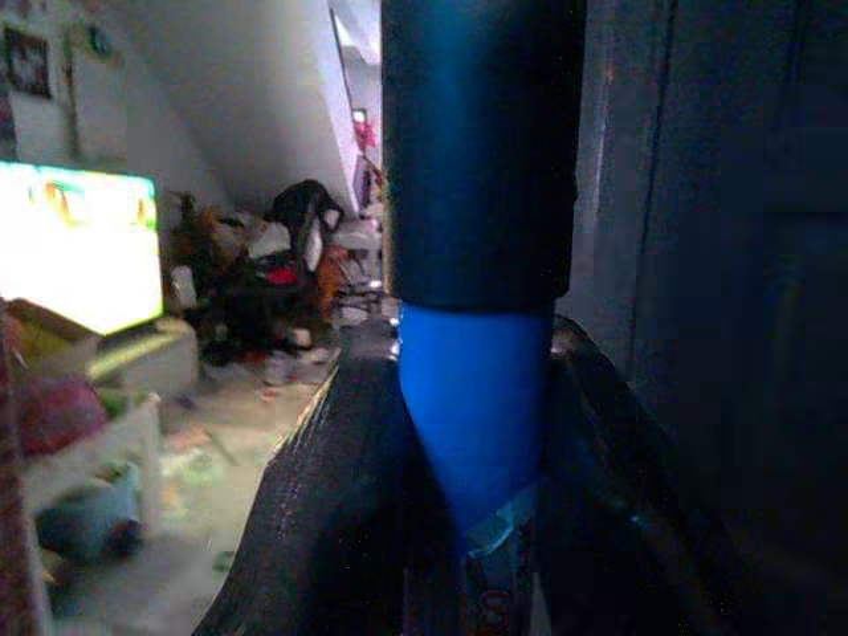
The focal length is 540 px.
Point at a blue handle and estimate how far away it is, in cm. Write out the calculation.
Location: (475, 425)
Opposite edges: (415, 428), (538, 433)
Size in pixels = √((538 − 415)² + (433 − 428)²) = 123 px
True size ≈ 1.6 cm
Depth = focal length × true size / size in pixels = 540 × 1.6 / 123 = 7.0 cm
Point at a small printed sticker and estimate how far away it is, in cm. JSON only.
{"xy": [497, 583], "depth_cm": 7.3}
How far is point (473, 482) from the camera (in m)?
0.07
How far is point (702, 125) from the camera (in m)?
0.58
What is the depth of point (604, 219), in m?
0.66
